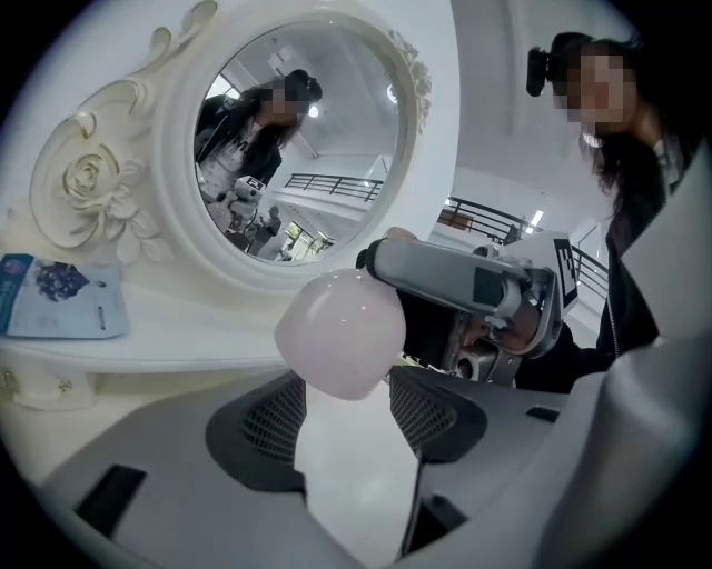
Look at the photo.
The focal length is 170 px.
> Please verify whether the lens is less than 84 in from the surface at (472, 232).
no
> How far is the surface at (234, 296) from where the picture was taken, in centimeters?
approx. 23.0 cm
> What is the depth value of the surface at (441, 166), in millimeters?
approx. 656 mm
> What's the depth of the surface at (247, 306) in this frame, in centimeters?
approx. 25.6 cm
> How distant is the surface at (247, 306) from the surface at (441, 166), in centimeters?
approx. 94.0 cm
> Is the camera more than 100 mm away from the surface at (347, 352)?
no
